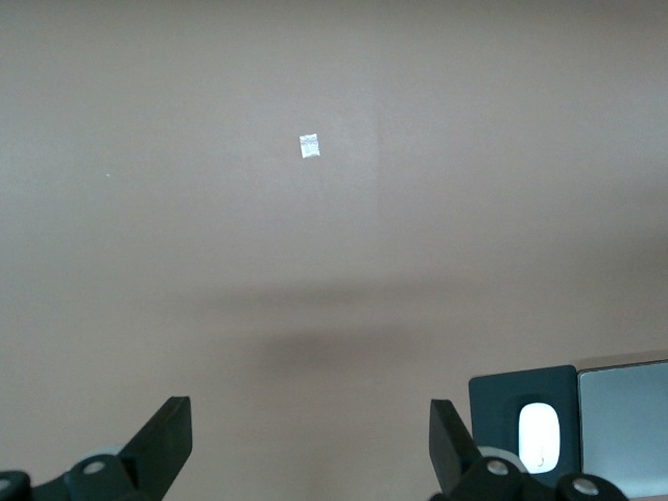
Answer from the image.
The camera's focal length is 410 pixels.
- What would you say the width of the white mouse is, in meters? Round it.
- Roughly 0.06 m
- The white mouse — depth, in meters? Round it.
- Roughly 0.59 m
